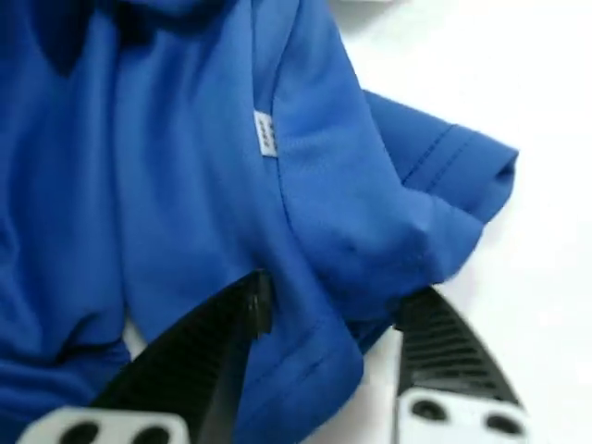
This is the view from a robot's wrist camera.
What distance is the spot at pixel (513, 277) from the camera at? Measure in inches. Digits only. 5.6
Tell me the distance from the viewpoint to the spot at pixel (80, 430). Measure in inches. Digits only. 2.8
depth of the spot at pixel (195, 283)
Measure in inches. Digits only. 5.6
